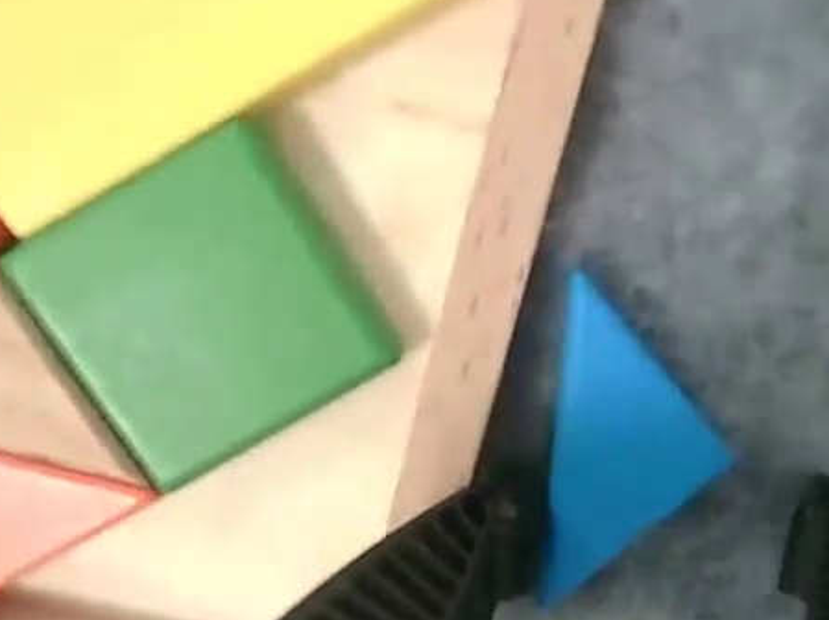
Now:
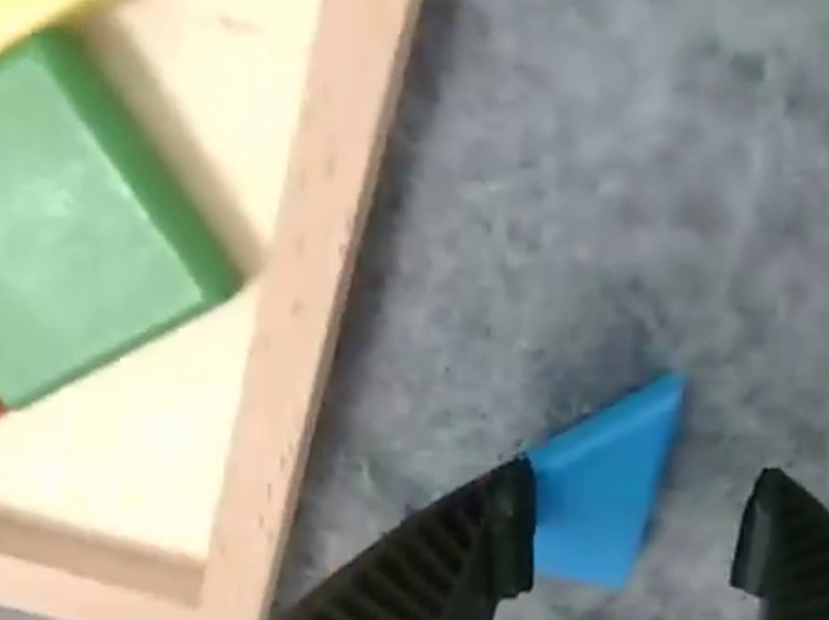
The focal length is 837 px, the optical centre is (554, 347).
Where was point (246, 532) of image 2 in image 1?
hidden
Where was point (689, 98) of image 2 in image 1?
[808, 163]
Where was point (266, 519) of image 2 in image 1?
hidden
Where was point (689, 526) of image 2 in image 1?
hidden
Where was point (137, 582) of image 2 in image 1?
out of view
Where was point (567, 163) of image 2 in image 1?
[697, 226]
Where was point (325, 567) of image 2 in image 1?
out of view
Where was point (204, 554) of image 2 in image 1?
out of view
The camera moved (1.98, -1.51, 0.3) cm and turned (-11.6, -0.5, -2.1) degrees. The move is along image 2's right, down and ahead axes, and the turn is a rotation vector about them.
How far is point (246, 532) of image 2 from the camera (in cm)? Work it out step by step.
In image 1: hidden, so can't triangulate
Depth ≈ 12.0 cm
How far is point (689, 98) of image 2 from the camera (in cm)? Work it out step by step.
In image 1: (808, 163)
Lens distortion: small
Without the rotation = (808, 163) rotated by (11.6, 0.5, 2.1) degrees = (844, -16)
Parallax in x = 844 − 689 = 155 px
Pixels from centre = 844 − 554 = 290 px
Depth = (focal length × move right − pixels from centre × move ahead) / parallax = (837 × 1.98 − 290 × 0.3) / 155 = (1657.26 − 87) / 155 = 1570.26 / 155 = 10.1 cm
